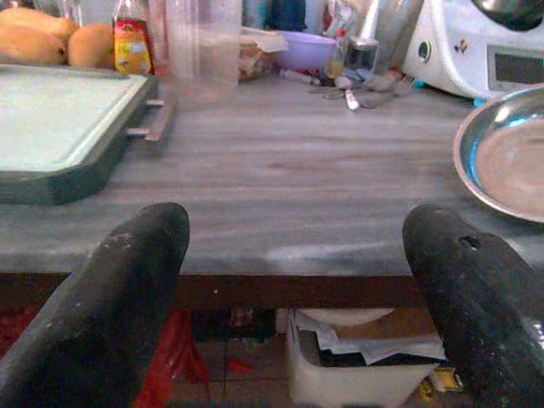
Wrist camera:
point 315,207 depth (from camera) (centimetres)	25.8
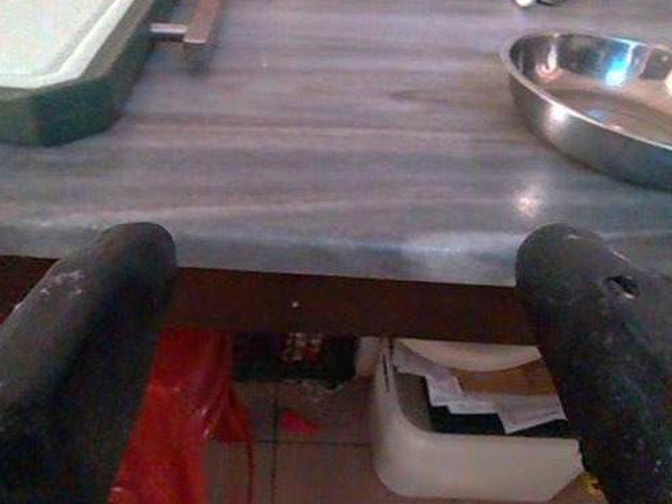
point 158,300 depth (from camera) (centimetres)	9.2
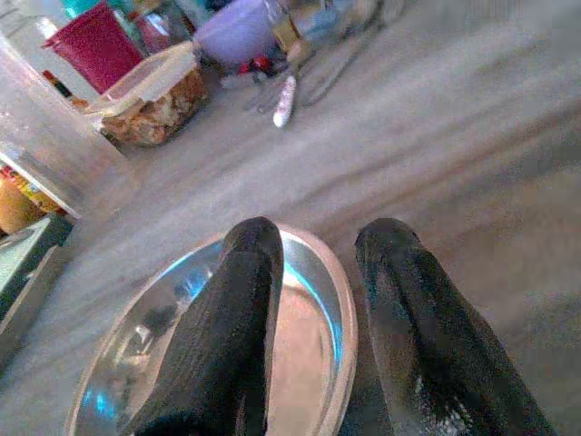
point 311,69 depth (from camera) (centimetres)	37.9
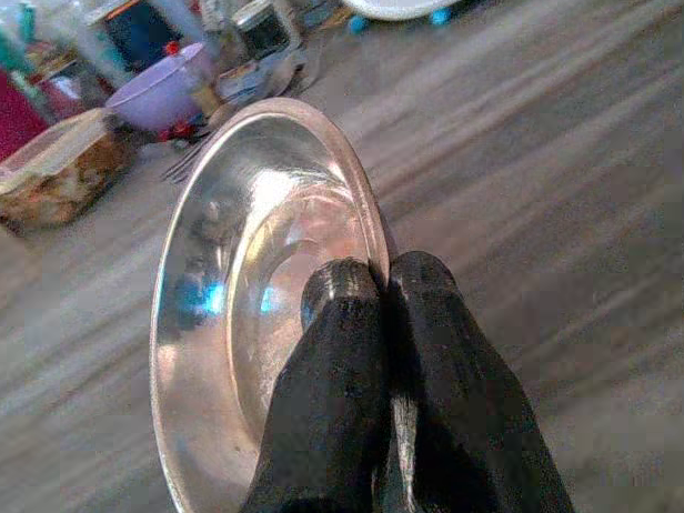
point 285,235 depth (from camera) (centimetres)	18.1
